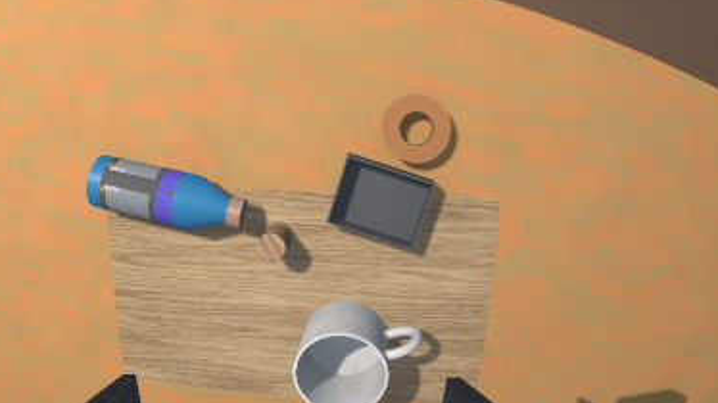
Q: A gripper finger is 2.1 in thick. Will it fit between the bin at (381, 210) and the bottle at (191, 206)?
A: Yep
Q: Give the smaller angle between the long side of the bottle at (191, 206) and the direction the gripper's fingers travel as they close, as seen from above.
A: Roughly 11 degrees
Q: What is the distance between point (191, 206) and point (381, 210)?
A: Roughly 7.2 in
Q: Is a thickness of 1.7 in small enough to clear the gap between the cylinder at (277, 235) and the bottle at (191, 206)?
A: Nope
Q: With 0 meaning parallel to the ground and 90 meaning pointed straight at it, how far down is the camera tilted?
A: Roughly 80 degrees
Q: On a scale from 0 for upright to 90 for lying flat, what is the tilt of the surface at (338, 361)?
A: Roughly 89 degrees
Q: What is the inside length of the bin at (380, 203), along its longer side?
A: Roughly 3.3 in
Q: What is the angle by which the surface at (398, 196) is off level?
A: Roughly 0 degrees
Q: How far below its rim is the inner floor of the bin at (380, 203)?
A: Roughly 1.0 in
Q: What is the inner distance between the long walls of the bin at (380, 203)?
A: Roughly 2.5 in
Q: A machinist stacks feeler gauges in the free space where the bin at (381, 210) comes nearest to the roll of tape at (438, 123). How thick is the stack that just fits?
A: Roughly 0.4 in
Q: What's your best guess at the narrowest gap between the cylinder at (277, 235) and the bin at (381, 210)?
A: Roughly 1.6 in
